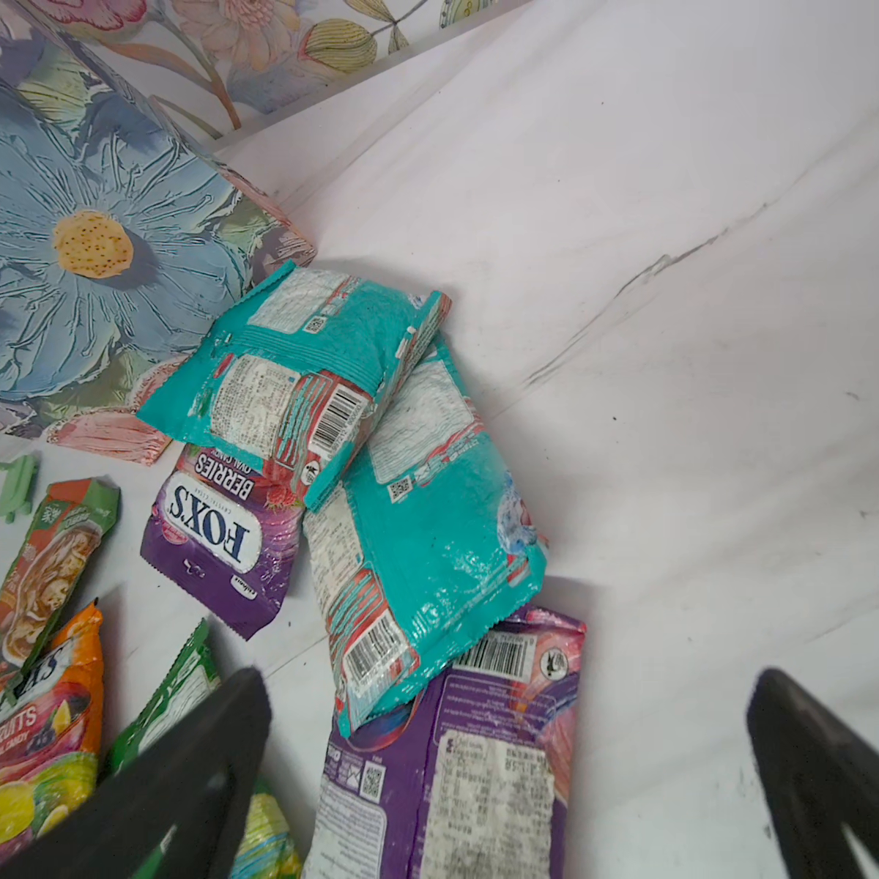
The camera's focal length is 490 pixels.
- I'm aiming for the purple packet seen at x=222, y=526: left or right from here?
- left
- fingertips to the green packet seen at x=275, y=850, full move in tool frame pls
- left by 4.3 inches / down by 7.7 inches / forward by 2.5 inches
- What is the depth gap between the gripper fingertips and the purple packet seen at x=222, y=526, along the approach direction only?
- about 7.1 inches
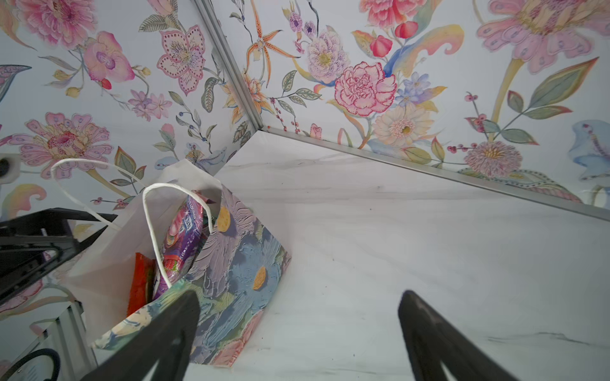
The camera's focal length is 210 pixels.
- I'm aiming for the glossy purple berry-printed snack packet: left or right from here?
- left
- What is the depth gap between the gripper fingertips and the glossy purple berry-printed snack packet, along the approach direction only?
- about 6.2 inches
